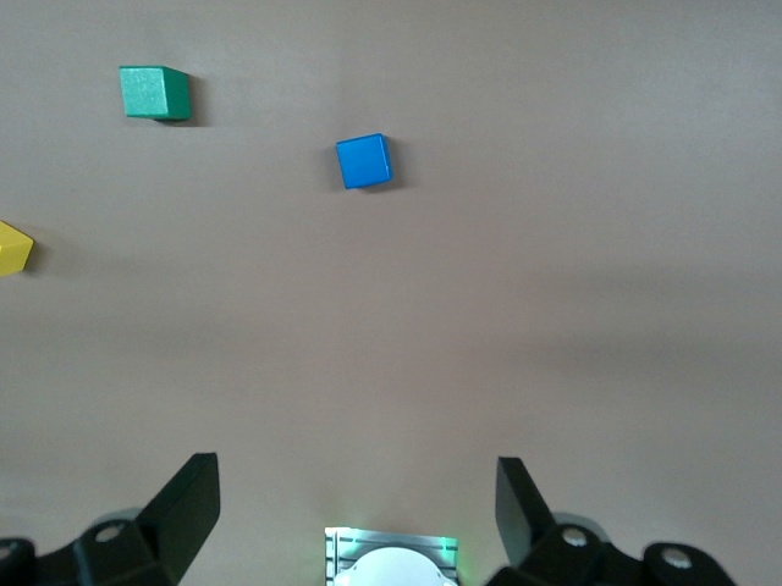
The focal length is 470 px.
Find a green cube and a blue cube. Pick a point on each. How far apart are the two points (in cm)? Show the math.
Green cube: pixel (155, 92), depth ≈ 48.7 cm
Blue cube: pixel (364, 161), depth ≈ 49.3 cm
Difference across the image ≈ 22.8 cm
Depth difference = 49.3 - 48.7 = 0.6 cm
Straight-line distance = √(difference across the image² + depth difference²) = √(22.8² + 0.6²) = 22.8 cm
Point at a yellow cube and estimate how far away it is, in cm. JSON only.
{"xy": [15, 244], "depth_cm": 57.0}
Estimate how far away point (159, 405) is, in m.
0.659
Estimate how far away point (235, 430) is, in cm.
66.2
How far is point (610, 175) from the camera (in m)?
0.528
